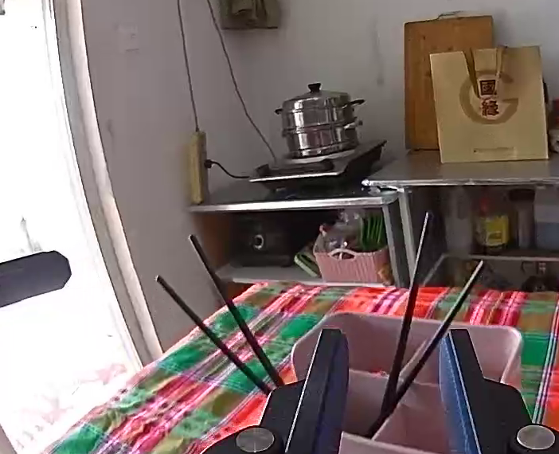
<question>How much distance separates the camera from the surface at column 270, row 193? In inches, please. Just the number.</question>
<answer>60.1</answer>
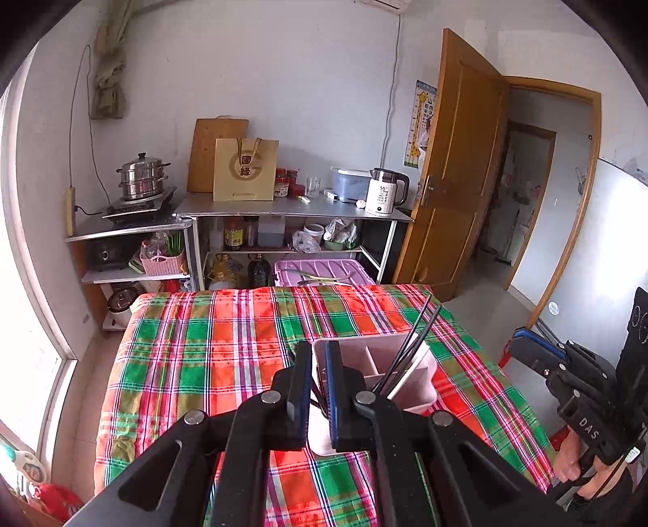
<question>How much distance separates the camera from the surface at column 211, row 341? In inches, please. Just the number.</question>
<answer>16.9</answer>
